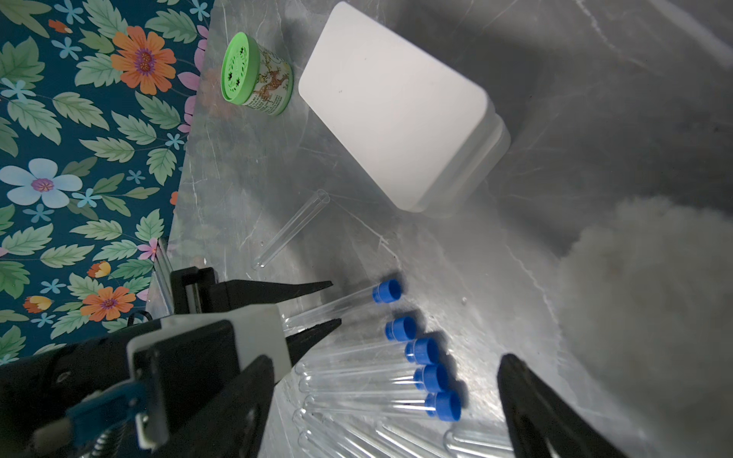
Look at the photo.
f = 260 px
[INFO] fingertip-nearest of the bare open-mouthed tube, the white rounded-corner plastic box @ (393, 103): The white rounded-corner plastic box.
